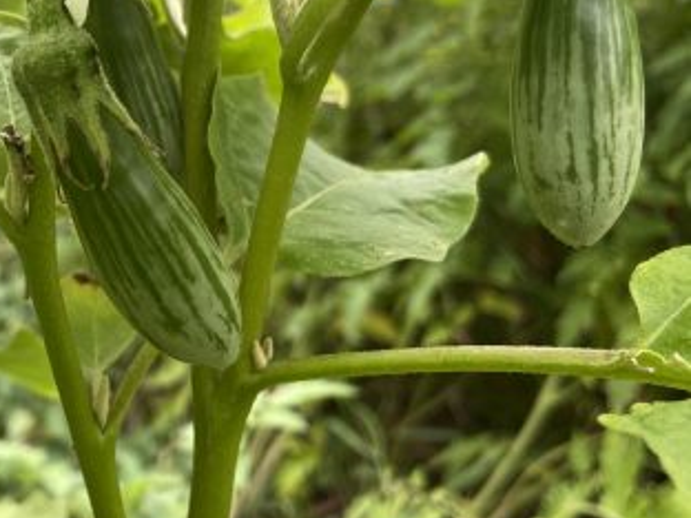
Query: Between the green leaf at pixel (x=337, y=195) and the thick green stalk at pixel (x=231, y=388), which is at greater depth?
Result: The green leaf
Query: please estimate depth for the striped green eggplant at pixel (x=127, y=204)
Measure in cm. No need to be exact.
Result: 43 centimeters
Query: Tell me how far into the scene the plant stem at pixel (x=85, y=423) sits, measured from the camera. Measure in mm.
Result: 480 millimeters
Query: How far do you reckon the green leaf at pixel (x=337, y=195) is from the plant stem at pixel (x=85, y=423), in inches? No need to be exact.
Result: 5 inches
